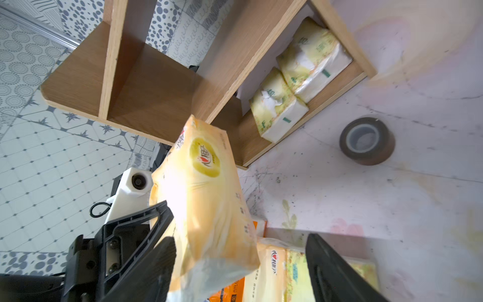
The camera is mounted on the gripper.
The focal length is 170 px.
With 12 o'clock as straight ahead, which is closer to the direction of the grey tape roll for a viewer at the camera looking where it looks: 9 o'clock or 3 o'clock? 3 o'clock
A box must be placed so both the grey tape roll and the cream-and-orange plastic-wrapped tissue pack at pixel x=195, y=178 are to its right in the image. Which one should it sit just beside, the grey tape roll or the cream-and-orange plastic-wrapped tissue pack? the cream-and-orange plastic-wrapped tissue pack
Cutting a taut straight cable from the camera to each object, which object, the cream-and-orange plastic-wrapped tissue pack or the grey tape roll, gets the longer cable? the grey tape roll
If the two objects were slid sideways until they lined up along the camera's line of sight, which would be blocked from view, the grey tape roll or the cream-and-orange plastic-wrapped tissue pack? the grey tape roll
